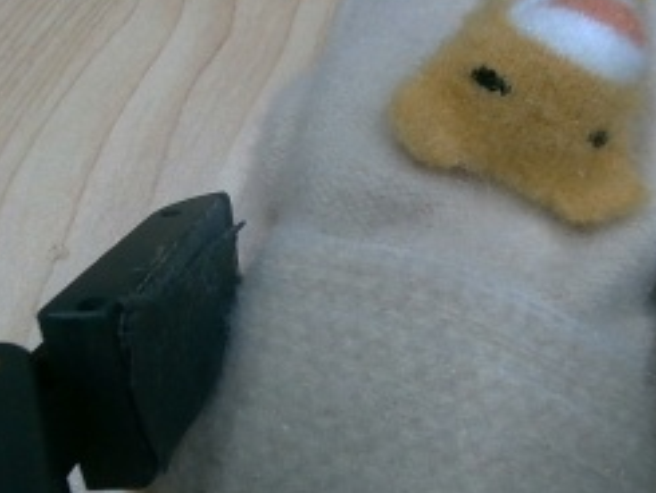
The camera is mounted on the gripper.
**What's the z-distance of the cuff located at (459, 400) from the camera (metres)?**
approximately 0.070 m

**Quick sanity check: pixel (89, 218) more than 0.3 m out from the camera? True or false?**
false

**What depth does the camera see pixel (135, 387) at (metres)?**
approximately 0.069 m

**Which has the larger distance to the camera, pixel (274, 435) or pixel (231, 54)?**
pixel (231, 54)

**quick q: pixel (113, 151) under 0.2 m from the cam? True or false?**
true

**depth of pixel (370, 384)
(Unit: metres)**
approximately 0.068 m

